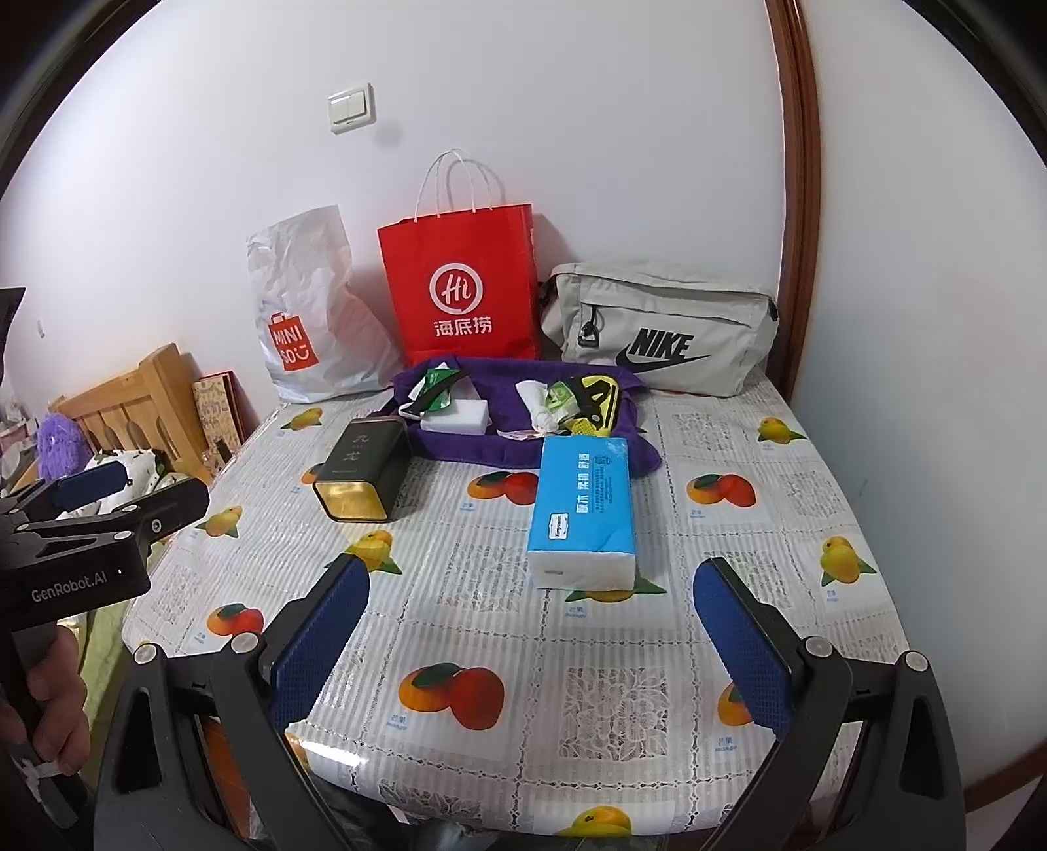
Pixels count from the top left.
Q: which is bigger, the grey Nike bag at pixel 685,329 or the blue tissue pack at pixel 580,542, in real life?
(1) the blue tissue pack (2) the grey Nike bag
A: 2
Q: what's the camera-frame offset from the blue tissue pack at pixel 580,542 to the grey Nike bag at pixel 685,329 (left/right, up/down, forward/back)?
(1) left 18.7 cm, then up 24.8 cm, then forward 23.0 cm (2) left 18.7 cm, then down 24.8 cm, then forward 23.0 cm (3) right 18.7 cm, then down 24.8 cm, then forward 23.0 cm (4) right 18.7 cm, then up 24.8 cm, then forward 23.0 cm
A: 4
